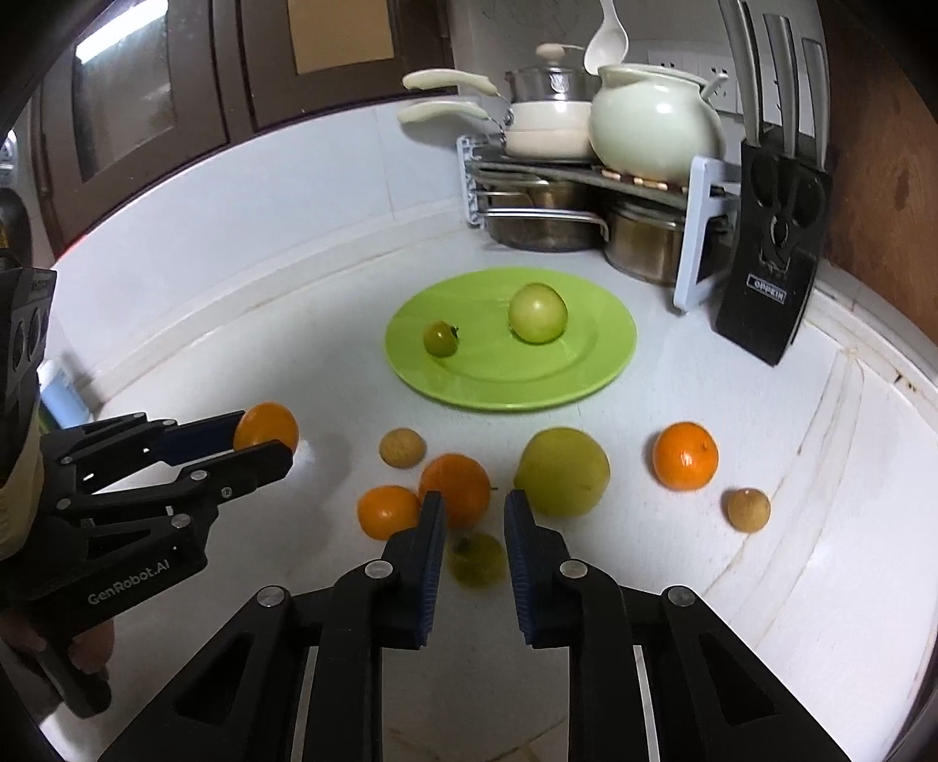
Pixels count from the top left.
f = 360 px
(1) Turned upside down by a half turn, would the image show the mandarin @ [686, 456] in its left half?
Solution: Yes.
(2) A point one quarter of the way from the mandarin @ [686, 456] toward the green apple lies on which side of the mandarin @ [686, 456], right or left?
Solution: Left.
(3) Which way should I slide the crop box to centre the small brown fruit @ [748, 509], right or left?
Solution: Right.
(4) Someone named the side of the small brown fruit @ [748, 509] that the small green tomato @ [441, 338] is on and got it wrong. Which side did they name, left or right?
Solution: Right.
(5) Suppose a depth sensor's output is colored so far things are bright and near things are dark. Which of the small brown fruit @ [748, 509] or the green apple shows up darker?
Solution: The small brown fruit.
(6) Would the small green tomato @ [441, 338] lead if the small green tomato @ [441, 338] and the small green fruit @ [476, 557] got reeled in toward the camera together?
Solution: No.
